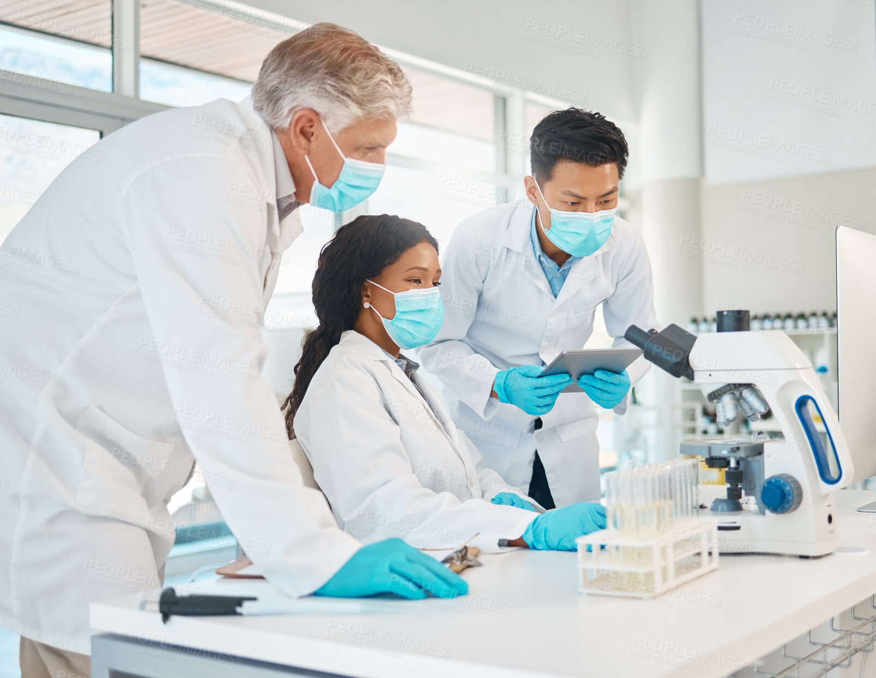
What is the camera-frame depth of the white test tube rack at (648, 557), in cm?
105.3
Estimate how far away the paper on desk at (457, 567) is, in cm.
116.2
